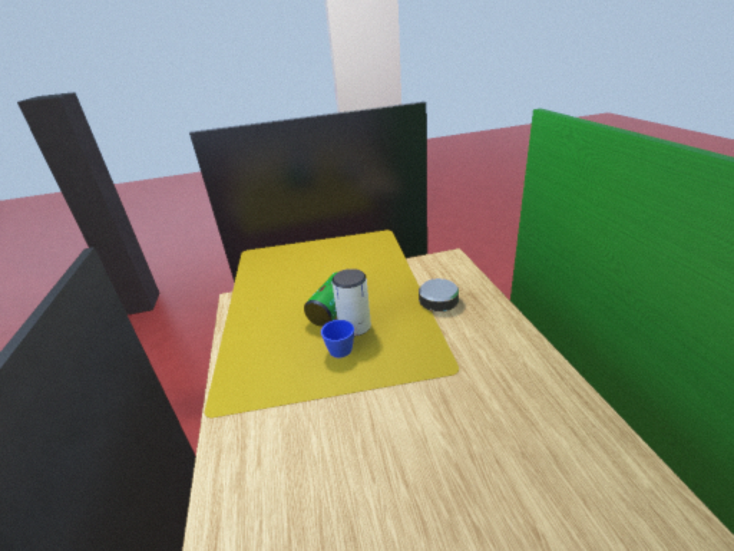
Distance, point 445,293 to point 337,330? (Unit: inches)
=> 9.4 inches
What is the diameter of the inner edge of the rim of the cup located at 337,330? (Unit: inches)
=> 2.2 inches
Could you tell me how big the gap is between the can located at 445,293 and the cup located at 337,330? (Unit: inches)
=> 6.9 inches
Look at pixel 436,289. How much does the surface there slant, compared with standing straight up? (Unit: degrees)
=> 90 deg
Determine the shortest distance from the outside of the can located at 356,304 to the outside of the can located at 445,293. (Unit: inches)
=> 4.6 inches
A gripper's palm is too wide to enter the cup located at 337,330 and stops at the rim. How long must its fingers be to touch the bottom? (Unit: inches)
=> 1.7 inches
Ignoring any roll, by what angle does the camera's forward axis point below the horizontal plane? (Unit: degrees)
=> 31 deg
